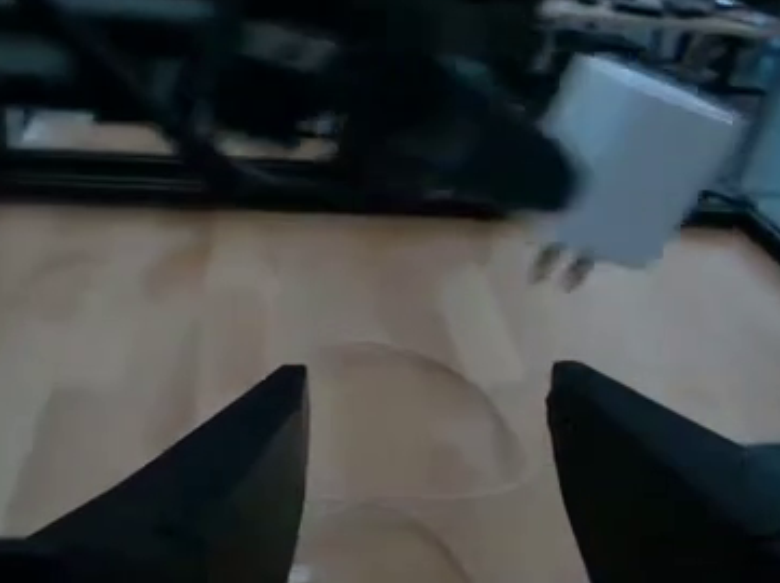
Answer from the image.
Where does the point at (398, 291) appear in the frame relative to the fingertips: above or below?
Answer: above
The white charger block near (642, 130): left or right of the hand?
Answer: right
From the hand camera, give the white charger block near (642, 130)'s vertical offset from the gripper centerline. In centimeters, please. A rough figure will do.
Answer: up: 3 centimeters
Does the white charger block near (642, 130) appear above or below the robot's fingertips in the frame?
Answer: above
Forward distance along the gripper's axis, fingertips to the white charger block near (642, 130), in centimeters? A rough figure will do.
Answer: approximately 7 centimeters
